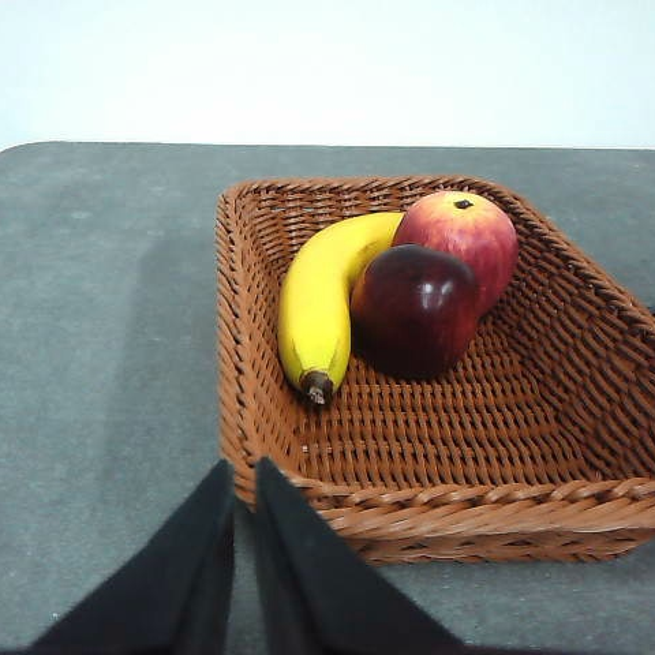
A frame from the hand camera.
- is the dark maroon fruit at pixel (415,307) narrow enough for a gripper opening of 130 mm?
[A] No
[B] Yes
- [B]
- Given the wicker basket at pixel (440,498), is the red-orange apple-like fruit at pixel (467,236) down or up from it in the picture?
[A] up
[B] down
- [A]
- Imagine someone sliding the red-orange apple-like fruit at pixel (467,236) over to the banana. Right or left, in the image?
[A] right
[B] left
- [B]
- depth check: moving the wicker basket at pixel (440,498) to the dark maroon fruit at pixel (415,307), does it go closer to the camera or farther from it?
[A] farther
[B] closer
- [A]
